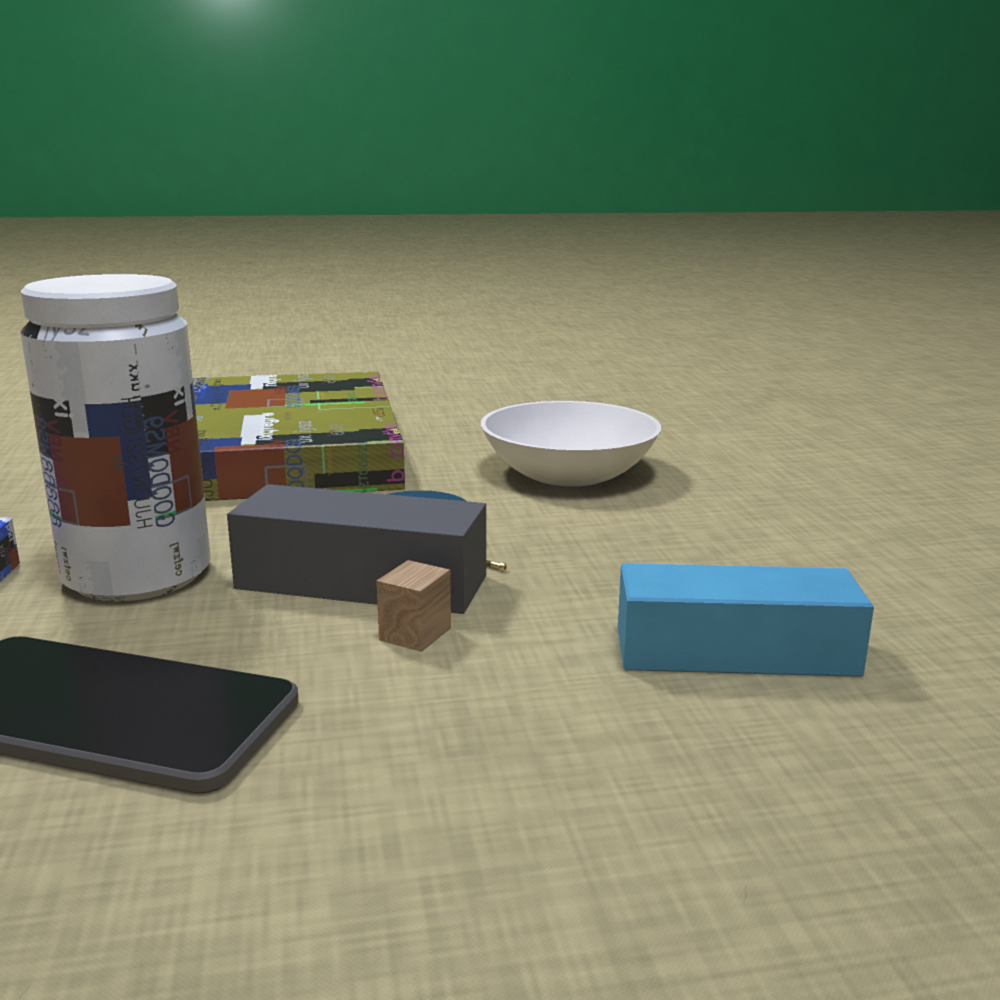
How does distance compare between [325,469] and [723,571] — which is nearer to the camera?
[723,571]

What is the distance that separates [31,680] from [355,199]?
8.603 ft

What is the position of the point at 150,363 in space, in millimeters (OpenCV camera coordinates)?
(-157, -61, 447)

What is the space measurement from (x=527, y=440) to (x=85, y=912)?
459mm

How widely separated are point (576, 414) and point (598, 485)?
3.23 inches

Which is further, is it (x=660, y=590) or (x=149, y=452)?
(x=149, y=452)

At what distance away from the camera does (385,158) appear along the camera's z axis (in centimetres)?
281.3

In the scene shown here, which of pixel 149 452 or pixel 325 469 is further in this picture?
pixel 325 469

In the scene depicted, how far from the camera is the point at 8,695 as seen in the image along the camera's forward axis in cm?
38.3

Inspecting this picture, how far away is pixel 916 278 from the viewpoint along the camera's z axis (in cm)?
162.3

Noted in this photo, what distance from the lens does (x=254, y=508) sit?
487 mm

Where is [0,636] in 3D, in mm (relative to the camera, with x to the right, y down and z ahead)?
(-225, 61, 446)

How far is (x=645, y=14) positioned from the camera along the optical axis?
2.82 metres

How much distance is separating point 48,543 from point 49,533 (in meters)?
0.02

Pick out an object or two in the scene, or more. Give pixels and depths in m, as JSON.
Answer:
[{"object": "block", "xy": [352, 542], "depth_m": 0.470}, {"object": "box", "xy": [297, 434], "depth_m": 0.635}]

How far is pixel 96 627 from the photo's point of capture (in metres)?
0.46

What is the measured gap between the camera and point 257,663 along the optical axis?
42.4 centimetres

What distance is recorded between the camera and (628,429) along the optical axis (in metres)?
0.69
